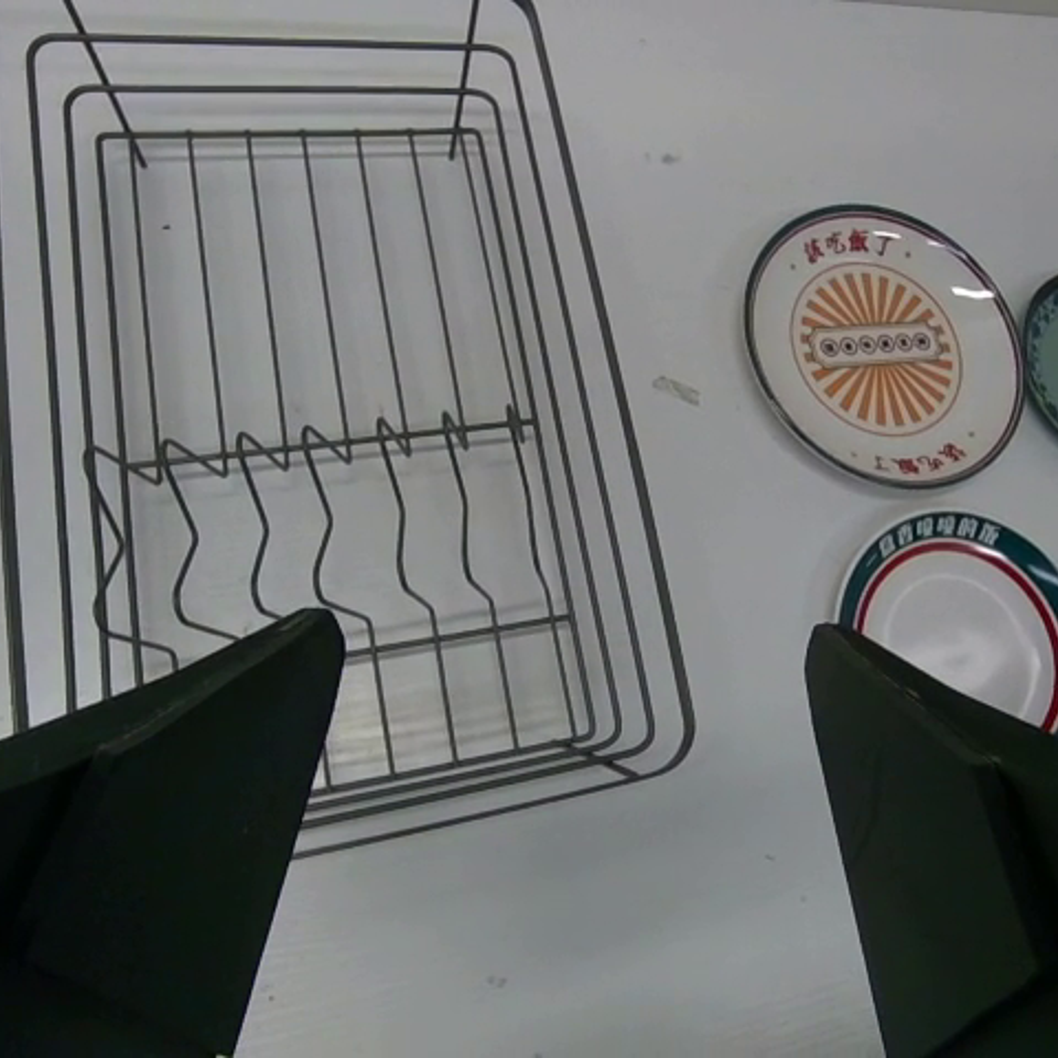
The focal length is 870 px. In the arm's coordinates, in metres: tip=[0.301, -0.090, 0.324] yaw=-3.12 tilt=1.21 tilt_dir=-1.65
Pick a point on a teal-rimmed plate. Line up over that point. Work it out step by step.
Teal-rimmed plate: at (948, 589)
Going straight down, the gripper lands at: (440, 756)
Gap right in the image ≈ 0.303 m
Gap up in the image ≈ 0.106 m
Image right, in the arm's axes = (cos(yaw), sin(yaw)) = (cos(-3.12), sin(-3.12)) = (-1.000, -0.022)
Image up, in the arm's axes = (-sin(yaw), cos(yaw)) = (0.022, -1.000)
Move = gap right × image right + gap up × image up = 0.303 × (-1.000, -0.022) + 0.106 × (0.022, -1.000) = (-0.301, -0.113) m
Target = tip + move = (0.301, -0.090) + (-0.301, -0.113) = (0.000, -0.203) m
Length of the move = √((-0.301)² + (-0.113)²) = 0.322 m
Lined up to begin with (within 0.02 m)? 0.322 ≥ 0.02, so no
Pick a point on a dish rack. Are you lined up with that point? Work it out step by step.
Dish rack: at (307, 364)
Going straight down, the gripper lands at: (440, 756)
Gap right in the image ≈ -0.087 m
Gap up in the image ≈ 0.207 m
Image right, in the arm's axes = (cos(yaw), sin(yaw)) = (cos(-3.12), sin(-3.12)) = (-1.000, -0.022)
Image up, in the arm's axes = (-sin(yaw), cos(yaw)) = (0.022, -1.000)
Move = gap right × image right + gap up × image up = -0.087 × (-1.000, -0.022) + 0.207 × (0.022, -1.000) = (0.092, -0.205) m
Target = tip + move = (0.301, -0.090) + (0.092, -0.205) = (0.393, -0.295) m
Length of the move = √(0.092² + (-0.205)²) = 0.225 m
Lined up (within 0.02 m)? 0.225 ≥ 0.02, so no
